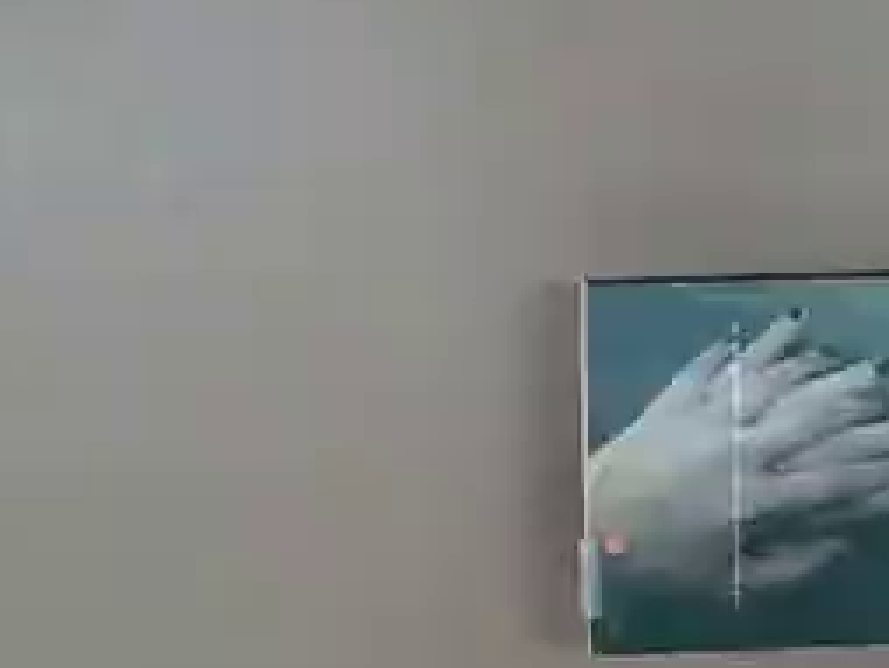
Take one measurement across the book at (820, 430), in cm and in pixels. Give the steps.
Physical span ≈ 16.2 cm
Endpoints: (820, 278), (820, 645)
Span in pixels = 645 - 278 = 367 px
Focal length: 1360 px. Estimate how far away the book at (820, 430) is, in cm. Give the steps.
Distance = focal length · physical span / span in pixels = 1360 · 16.2 / 367 = 60.0 cm
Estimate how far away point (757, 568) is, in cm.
59.6
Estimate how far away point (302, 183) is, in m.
0.608
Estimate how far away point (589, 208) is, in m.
0.607
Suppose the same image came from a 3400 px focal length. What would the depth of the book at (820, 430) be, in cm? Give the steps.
Distance = focal length · physical span / span in pixels = 3400 · 16.2 / 367 = 150.1 cm
